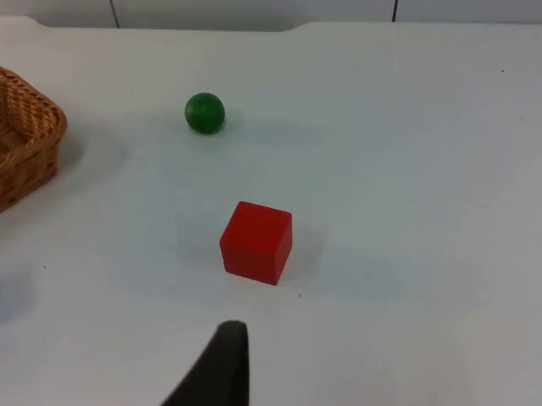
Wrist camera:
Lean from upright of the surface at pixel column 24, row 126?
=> 21 degrees.
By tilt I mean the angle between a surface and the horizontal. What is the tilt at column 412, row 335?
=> 0 degrees.
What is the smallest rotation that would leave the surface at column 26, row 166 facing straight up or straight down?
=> 67 degrees.
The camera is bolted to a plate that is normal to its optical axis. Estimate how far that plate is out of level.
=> 42 degrees.
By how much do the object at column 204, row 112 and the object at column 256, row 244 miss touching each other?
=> 15 centimeters.
